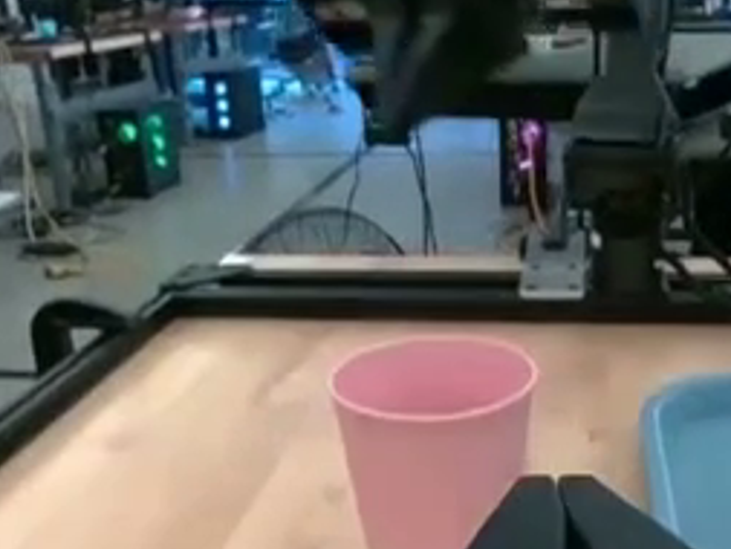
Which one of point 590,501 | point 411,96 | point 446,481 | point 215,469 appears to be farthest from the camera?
point 215,469

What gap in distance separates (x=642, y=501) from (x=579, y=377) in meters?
0.156

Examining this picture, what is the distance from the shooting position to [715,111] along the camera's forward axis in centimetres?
114.5

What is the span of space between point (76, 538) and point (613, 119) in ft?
1.473

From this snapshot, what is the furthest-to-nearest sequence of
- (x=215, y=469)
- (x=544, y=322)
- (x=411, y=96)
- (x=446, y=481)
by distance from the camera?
(x=544, y=322)
(x=215, y=469)
(x=411, y=96)
(x=446, y=481)

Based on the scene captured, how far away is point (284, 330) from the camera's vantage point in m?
0.733

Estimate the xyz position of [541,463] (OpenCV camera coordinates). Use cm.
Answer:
(9.8, 10.5, 50.6)

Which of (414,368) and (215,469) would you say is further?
(215,469)

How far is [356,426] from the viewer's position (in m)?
0.353

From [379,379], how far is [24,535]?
21.0 centimetres

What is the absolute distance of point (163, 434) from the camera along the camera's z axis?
575 millimetres

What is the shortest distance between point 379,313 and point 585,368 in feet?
0.596

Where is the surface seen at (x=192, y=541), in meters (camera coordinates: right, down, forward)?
(-0.084, 0.132, 0.461)

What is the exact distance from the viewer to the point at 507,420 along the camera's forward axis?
1.139 feet

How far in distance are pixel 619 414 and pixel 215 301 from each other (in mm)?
354

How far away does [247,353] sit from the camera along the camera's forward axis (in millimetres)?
691

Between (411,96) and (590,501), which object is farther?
(411,96)

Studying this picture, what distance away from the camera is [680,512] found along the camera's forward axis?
44.6 cm

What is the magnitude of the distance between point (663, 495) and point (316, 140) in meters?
5.051

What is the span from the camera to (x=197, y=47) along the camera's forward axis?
17.369 feet

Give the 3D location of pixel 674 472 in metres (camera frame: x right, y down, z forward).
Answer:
(0.166, 0.106, 0.483)

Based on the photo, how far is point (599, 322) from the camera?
698 mm

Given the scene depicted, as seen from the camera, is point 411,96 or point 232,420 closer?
point 411,96
